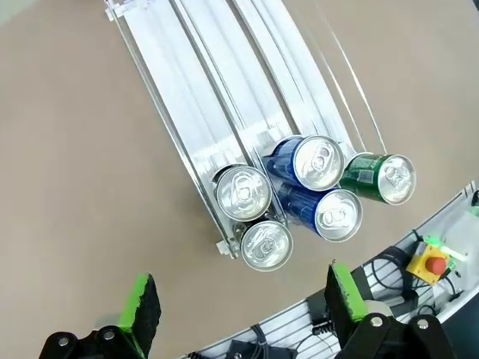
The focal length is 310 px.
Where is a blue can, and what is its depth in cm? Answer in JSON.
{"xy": [332, 213], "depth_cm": 27.9}
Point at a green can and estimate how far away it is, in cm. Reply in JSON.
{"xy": [382, 178], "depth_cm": 28.0}
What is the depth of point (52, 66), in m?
0.372
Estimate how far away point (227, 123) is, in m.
0.395
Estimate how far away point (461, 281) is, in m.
0.572
